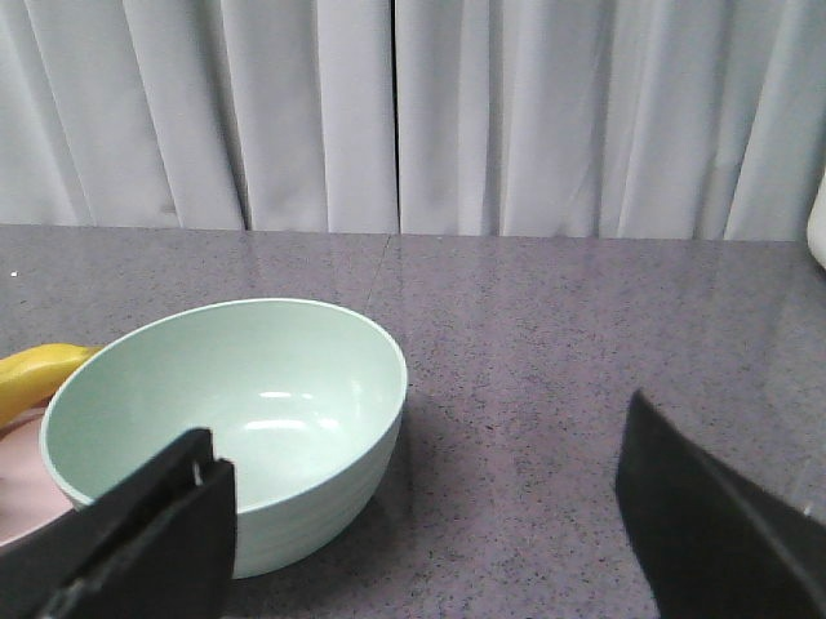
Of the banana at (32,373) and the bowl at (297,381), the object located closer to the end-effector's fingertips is the bowl.
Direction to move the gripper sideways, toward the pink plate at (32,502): left.
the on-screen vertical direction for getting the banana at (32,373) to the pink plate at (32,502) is down
